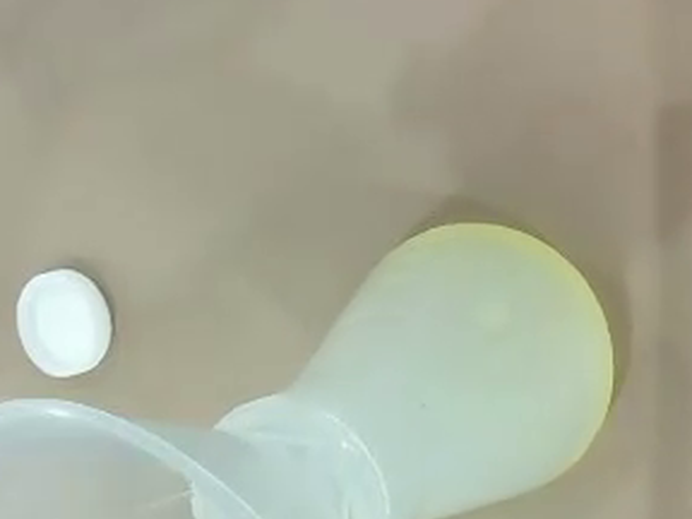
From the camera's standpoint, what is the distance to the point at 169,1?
37.8cm

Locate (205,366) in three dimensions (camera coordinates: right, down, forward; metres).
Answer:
(-0.064, 0.048, 0.392)

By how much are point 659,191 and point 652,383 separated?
0.234 feet

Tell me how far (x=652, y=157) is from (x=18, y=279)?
1.036 ft

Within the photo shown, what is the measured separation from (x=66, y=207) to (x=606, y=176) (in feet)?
0.838

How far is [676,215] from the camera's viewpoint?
300mm

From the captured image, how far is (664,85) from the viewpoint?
296mm

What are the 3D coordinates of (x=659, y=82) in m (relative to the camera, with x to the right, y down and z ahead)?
(0.112, -0.066, 0.297)

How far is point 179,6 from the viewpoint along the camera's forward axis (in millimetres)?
376

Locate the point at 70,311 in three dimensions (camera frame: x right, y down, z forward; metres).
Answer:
(-0.135, 0.023, 0.413)

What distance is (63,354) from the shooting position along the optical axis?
42.0cm

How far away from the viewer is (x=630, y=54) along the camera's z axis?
0.300 m

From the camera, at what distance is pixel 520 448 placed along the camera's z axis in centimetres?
26.1

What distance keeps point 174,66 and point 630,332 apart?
22.4 cm

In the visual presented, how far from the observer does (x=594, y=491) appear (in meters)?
0.323

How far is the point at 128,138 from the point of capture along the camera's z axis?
39.6cm

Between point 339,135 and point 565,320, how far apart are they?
121 millimetres

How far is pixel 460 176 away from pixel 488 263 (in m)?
0.053
